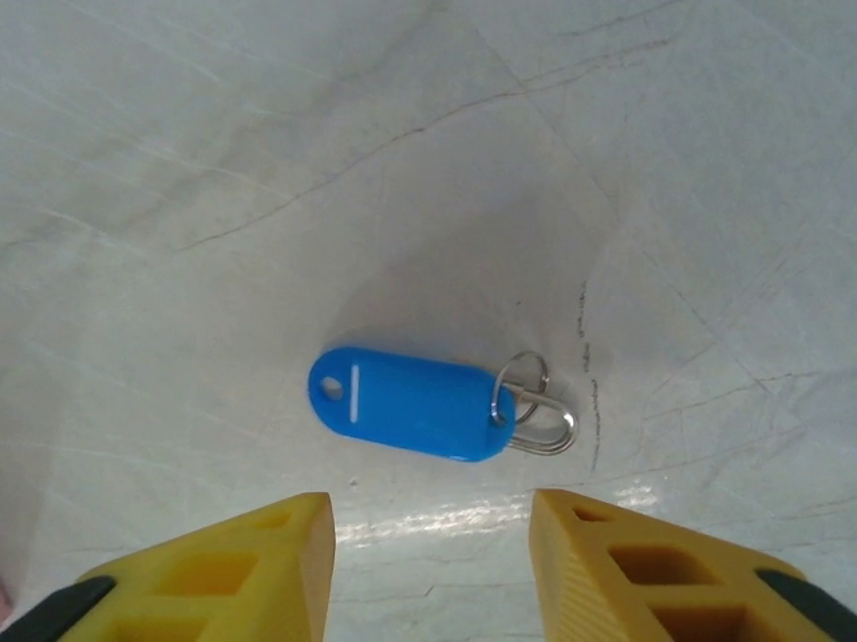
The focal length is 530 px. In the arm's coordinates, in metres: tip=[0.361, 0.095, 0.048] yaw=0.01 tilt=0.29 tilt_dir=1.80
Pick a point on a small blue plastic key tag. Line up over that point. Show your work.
Small blue plastic key tag: pixel (409, 404)
Where the gripper would land: (437, 457)
Gap right in the image ≈ -0.007 m
Gap up in the image ≈ 0.012 m
Image right, in the arm's axes = (cos(yaw), sin(yaw)) = (cos(0.01), sin(0.01)) = (1.000, 0.010)
Image up, in the arm's axes = (-sin(yaw), cos(yaw)) = (-0.010, 1.000)
Move = gap right × image right + gap up × image up = -0.007 × (1.000, 0.010) + 0.012 × (-0.010, 1.000) = (-0.007, 0.012) m
Goal = tip + move = (0.361, 0.095) + (-0.007, 0.012) = (0.354, 0.107) m
Length of the move = √((-0.007)² + 0.012²) = 0.014 m
Lined up already (within 0.02 m)? 0.014 < 0.02, so yes
